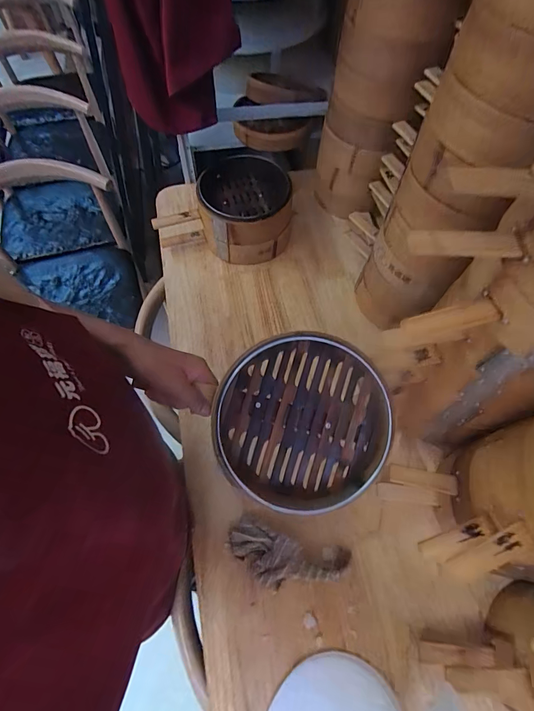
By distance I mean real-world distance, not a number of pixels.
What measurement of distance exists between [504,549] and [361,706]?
302mm

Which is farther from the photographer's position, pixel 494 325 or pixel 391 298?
pixel 391 298

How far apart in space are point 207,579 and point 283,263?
0.603 metres

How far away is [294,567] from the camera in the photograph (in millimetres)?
509

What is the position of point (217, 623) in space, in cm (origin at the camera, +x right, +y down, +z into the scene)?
(-7.0, 38.1, 50.7)

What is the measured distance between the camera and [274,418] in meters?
0.419

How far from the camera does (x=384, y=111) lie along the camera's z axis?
2.231 feet

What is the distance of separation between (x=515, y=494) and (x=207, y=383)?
36.4 cm

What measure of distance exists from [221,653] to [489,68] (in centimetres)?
77.3

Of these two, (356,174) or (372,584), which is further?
(356,174)

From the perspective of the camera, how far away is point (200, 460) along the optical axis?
24.63 inches

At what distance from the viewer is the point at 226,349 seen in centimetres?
72.3

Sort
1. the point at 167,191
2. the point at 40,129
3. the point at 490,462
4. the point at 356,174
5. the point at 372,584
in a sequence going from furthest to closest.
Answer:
the point at 40,129 → the point at 167,191 → the point at 356,174 → the point at 372,584 → the point at 490,462

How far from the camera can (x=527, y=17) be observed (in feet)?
1.062

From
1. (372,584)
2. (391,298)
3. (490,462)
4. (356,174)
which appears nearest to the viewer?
(490,462)

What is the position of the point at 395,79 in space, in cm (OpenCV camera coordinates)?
(22.3, -48.0, 61.9)

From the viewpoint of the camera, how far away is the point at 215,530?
1.821 feet

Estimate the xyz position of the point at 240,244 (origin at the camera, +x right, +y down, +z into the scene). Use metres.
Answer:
(-0.056, -0.230, 0.742)

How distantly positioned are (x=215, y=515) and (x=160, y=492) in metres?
0.369

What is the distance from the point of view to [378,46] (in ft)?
1.848

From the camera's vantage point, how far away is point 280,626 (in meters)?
0.500

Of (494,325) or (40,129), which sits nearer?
(494,325)

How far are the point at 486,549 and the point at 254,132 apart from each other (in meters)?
0.900
